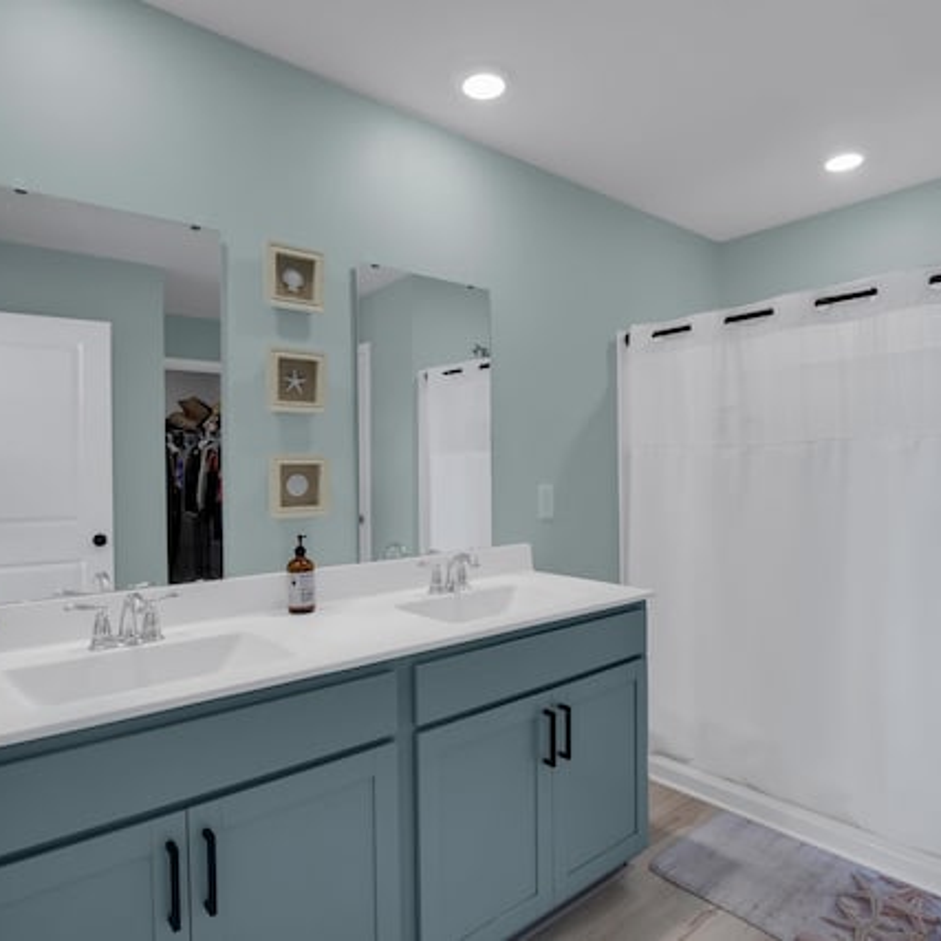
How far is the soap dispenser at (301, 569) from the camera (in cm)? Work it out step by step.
Edge pixels: (300, 534), (301, 614)
True size ≈ 22.0 cm
Size in pixels = √((301 − 300)² + (614 − 534)²) = 80 px
Focal length ≈ 680 px
Distance = focal length × true size ÷ size in pixels = 680 × 22.0 ÷ 80 = 187.0 cm
